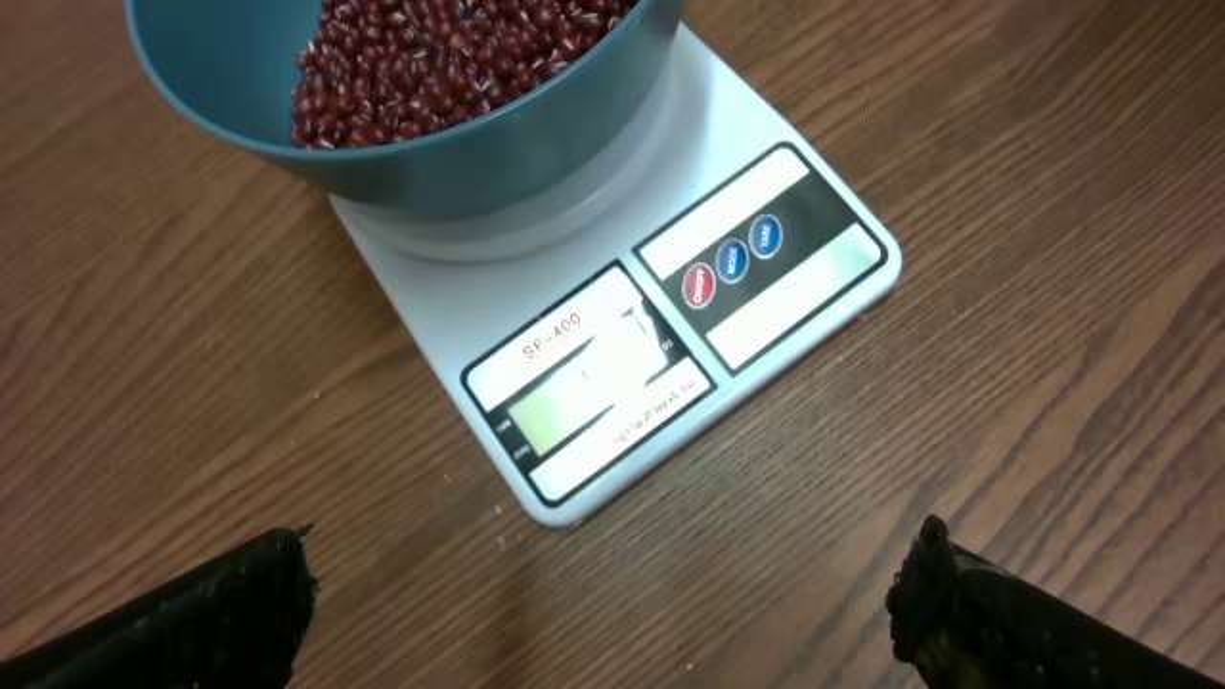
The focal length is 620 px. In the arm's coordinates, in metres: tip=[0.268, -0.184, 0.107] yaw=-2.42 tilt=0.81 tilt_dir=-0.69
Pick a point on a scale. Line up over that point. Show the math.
Scale: at (737, 335)
Spot straight below the gripper: (666, 566)
Gap right in the picture ~ 0.025 m
Gap up in the picture ~ 0.072 m
Picture right, in the arm's axes = (cos(yaw), sin(yaw)) = (cos(-2.42), sin(-2.42)) = (-0.751, -0.661)
Picture up, in the arm's axes = (-sin(yaw), cos(yaw)) = (0.661, -0.751)
Move = gap right * picture right + gap up * picture up = 0.025 * (-0.751, -0.661) + 0.072 * (0.661, -0.751) = (0.029, -0.071) m
Target = tip + move = (0.268, -0.184) + (0.029, -0.071) = (0.297, -0.255) m
Length of the move = sqrt(0.029**2 + (-0.071)**2) = 0.077 m
Already lined up (within 0.02 m)? 0.077 >= 0.02, so no
